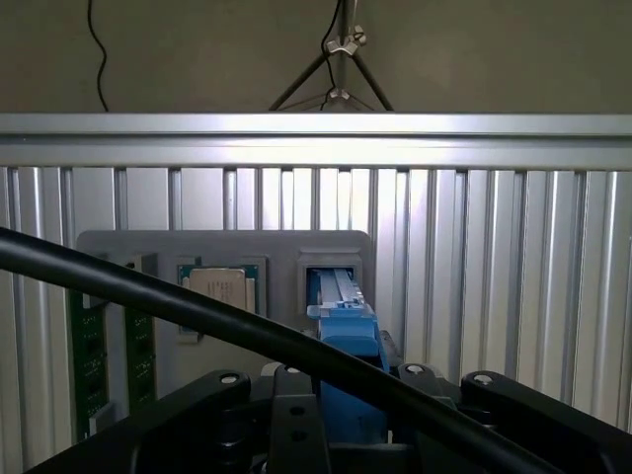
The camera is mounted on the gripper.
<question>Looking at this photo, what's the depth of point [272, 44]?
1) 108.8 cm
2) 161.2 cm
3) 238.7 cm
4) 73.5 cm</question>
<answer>1)</answer>
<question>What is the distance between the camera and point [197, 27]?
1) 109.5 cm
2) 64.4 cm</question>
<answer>1)</answer>
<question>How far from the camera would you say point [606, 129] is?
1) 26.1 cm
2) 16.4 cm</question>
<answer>1)</answer>
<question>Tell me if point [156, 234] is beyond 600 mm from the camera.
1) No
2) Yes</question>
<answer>1)</answer>
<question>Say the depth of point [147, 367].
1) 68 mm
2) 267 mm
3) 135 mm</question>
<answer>2)</answer>
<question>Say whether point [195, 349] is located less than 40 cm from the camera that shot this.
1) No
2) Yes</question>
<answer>2)</answer>
